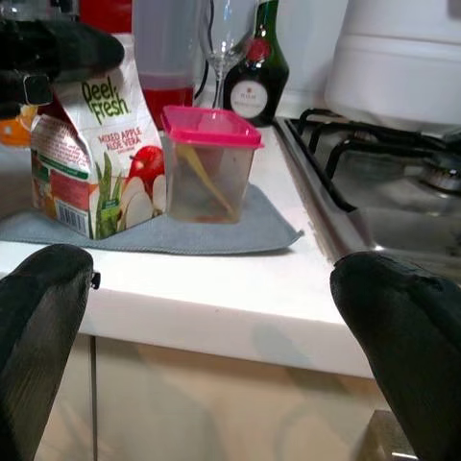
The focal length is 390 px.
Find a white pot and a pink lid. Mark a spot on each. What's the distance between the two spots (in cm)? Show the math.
White pot: pixel (411, 69), depth ≈ 42.4 cm
Pink lid: pixel (189, 125), depth ≈ 27.0 cm
Difference across the image ≈ 27.0 cm
Depth difference = 42.4 − 27.0 = 15.4 cm
Distance = √(difference across the image² + depth difference²) = √(27.0² + 15.4²) = 31.1 cm
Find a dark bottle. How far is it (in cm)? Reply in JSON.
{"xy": [255, 82], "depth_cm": 57.2}
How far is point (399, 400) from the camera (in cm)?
7.9
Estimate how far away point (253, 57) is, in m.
0.566
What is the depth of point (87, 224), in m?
0.247
